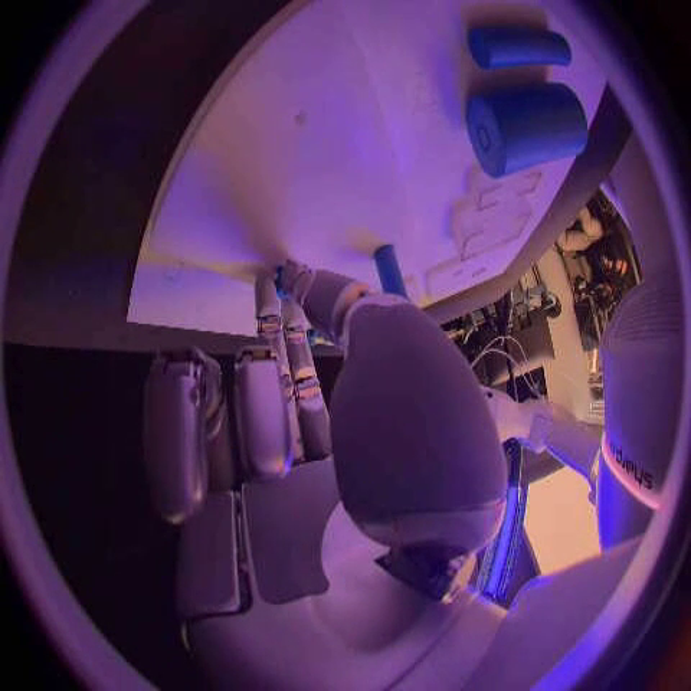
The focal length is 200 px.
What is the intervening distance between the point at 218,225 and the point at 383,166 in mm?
92

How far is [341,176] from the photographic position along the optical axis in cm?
8.5

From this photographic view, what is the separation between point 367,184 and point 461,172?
64mm

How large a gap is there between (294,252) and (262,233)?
29 millimetres

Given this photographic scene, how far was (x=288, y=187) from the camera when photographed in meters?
0.083

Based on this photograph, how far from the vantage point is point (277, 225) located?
0.335 ft

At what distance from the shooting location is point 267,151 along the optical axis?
0.207ft

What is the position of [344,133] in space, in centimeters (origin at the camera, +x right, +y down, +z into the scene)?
(0.1, -7.3, 6.5)

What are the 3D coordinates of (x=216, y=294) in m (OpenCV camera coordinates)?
(-0.104, -0.033, 0.140)

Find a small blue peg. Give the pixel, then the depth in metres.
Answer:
(390, 268), 0.128 metres

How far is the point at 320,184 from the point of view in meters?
0.087

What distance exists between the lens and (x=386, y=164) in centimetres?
8.4

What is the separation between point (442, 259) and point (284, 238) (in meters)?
0.175

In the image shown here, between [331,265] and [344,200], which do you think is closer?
[344,200]

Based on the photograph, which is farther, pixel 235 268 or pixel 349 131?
pixel 235 268

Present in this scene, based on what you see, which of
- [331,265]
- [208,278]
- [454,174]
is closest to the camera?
[454,174]

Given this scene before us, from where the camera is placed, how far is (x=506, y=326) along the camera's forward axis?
0.617 m

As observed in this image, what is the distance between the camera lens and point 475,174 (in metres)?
0.092
